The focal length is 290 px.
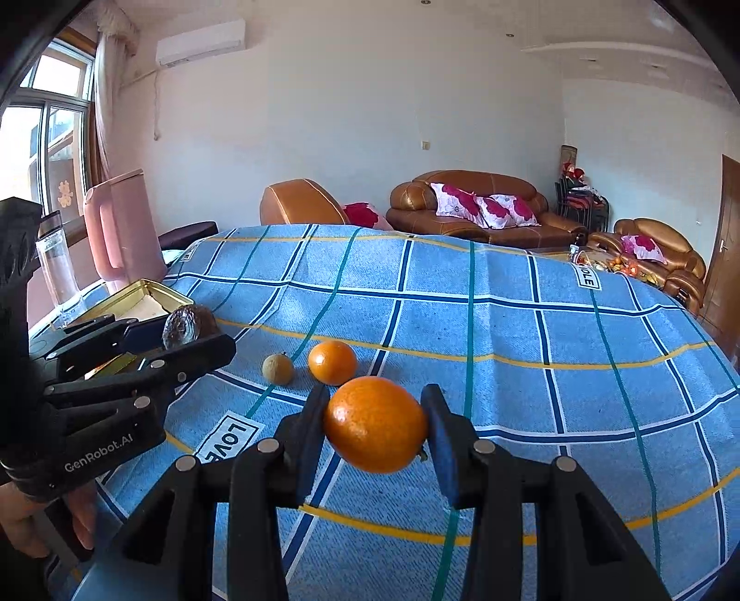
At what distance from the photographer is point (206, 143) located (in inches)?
68.70

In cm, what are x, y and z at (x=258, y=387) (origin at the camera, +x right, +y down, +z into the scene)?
(-9.6, 5.8, 21.9)

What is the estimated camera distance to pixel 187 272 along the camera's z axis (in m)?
0.401

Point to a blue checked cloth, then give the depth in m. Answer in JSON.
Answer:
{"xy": [462, 323], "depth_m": 0.278}

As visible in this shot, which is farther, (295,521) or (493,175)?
(493,175)

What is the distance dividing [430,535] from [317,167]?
2624 millimetres

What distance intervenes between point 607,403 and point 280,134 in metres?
2.627

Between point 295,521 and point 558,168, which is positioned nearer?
point 295,521

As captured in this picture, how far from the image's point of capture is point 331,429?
0.096 metres

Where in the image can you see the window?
(46, 138)

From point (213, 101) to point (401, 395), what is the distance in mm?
2712

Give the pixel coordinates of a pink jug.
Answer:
(123, 227)

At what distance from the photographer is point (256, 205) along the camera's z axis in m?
2.207

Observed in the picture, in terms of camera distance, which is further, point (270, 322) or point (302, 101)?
point (302, 101)

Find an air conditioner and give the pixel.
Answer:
(200,41)

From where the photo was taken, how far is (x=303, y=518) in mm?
127

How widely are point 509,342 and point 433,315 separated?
0.084 metres

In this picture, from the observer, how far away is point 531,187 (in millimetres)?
2756

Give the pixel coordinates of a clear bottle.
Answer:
[55,263]

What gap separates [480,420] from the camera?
0.183 meters

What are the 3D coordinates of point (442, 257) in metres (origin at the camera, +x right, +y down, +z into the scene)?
(0.082, -0.072, 0.322)

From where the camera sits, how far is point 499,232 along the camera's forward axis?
84.45 inches
